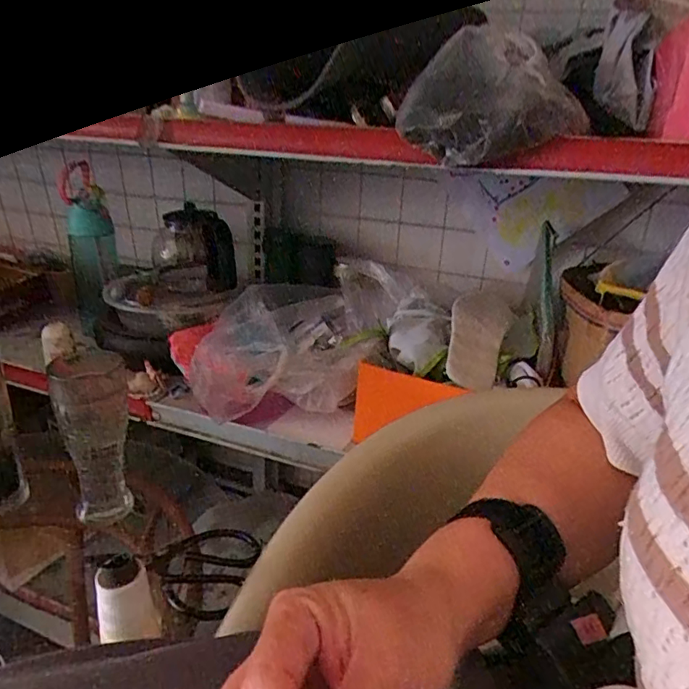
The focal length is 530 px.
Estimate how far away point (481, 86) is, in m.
0.49
